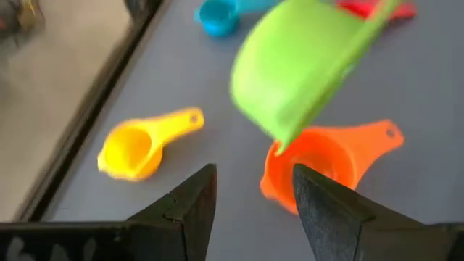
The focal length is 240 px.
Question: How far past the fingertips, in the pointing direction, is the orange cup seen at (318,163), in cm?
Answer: Looks like 13.0 cm.

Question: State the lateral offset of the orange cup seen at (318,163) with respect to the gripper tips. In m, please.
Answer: Should be 0.080 m right.

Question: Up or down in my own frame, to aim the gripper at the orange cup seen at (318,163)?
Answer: Shift down.

